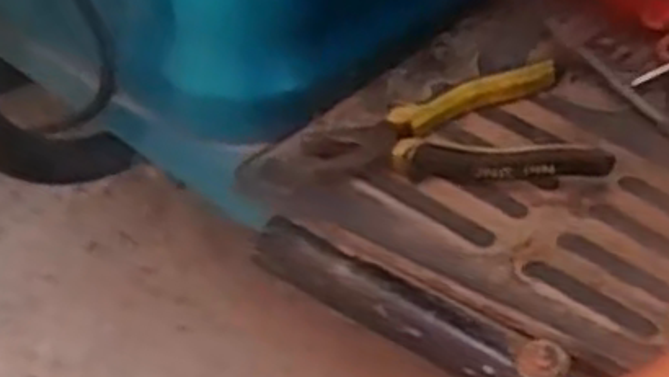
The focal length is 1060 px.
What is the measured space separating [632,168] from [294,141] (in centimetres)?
21.7

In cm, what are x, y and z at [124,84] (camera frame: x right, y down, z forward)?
(-14.3, -7.2, 74.7)

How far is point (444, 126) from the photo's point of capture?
2.309 ft

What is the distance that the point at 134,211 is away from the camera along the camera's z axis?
1.084 meters

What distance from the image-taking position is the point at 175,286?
38.78 inches

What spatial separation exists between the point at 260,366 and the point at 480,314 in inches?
14.77

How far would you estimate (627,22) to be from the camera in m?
0.741

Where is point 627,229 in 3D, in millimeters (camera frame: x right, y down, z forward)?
(174, 25, 617)

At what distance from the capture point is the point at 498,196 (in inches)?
25.20

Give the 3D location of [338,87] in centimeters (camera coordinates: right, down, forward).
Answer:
(0.3, -6.8, 71.0)

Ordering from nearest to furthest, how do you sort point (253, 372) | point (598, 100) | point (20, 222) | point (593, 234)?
1. point (593, 234)
2. point (598, 100)
3. point (253, 372)
4. point (20, 222)

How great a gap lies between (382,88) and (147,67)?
0.160m

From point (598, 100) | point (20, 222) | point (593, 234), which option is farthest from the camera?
point (20, 222)

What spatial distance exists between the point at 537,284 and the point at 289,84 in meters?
0.215

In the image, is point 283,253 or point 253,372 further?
point 253,372

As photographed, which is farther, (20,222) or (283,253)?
(20,222)

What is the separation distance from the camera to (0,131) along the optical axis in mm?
758

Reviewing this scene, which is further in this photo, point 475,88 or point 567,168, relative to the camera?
point 475,88

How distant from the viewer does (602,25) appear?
0.748 meters

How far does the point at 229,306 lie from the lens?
96.5 centimetres

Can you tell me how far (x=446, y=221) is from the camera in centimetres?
62.9

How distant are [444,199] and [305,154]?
0.319ft

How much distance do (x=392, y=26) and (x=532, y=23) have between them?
0.124 meters
